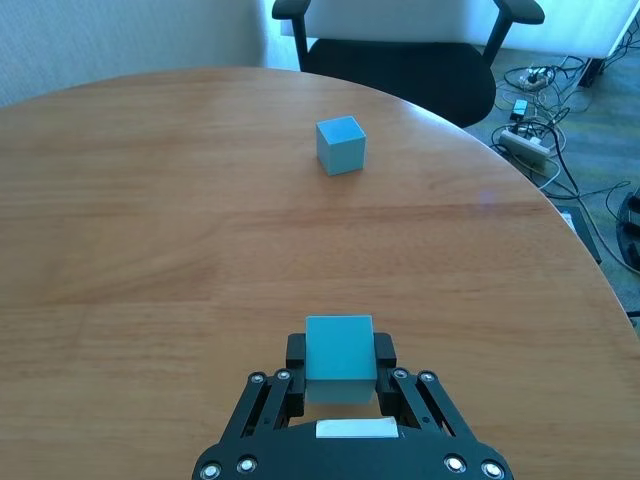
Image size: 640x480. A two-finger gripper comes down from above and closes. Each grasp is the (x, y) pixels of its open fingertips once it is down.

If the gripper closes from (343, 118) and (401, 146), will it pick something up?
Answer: No

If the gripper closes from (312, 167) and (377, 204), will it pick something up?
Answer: No

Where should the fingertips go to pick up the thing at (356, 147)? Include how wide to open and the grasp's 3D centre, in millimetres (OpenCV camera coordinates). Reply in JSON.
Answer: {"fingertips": [[307, 161], [370, 147]], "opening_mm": 53, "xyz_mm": [19, -71, 313]}

